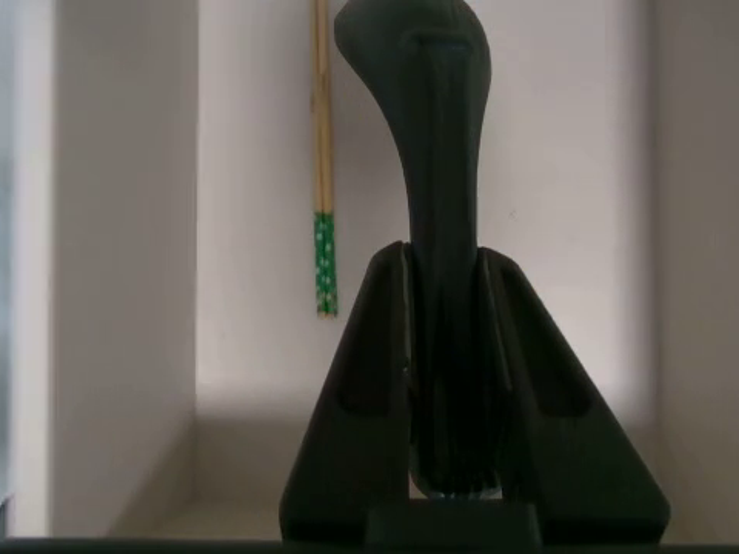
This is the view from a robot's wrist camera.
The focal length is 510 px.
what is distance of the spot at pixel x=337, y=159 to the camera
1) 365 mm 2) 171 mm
1
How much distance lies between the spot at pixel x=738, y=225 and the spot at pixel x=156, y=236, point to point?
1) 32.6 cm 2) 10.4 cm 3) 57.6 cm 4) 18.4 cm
1
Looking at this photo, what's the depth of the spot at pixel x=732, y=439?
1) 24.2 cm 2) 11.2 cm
1
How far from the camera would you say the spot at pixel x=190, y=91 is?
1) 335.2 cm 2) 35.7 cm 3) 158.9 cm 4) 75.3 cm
2
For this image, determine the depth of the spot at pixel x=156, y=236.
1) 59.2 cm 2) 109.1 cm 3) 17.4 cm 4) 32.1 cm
4
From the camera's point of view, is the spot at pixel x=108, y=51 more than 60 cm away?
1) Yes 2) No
2
